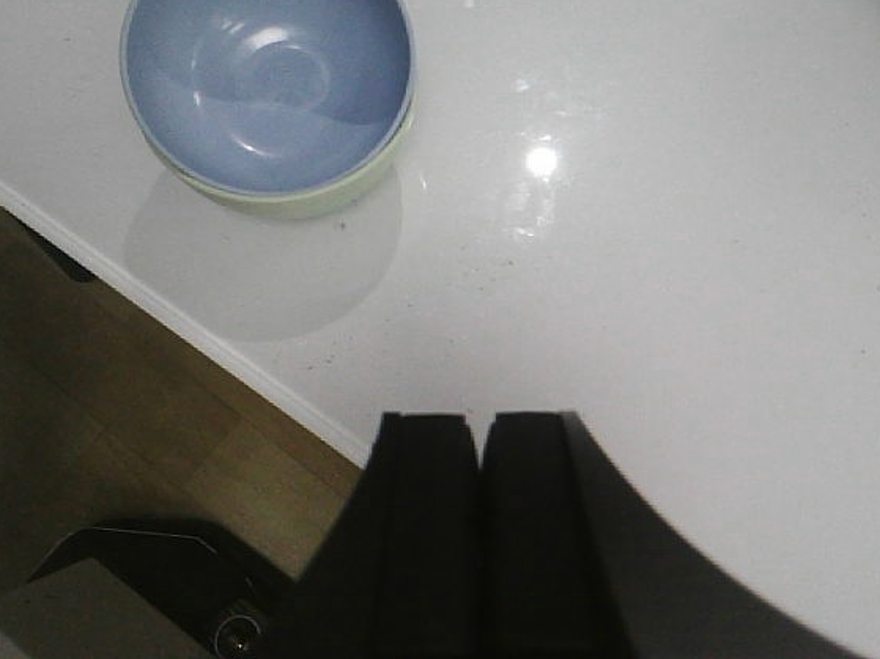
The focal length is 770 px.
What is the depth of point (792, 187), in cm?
42.9
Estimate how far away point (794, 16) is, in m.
0.48
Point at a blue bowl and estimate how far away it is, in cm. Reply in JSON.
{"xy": [266, 38], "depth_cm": 41.9}
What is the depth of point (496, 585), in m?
0.08
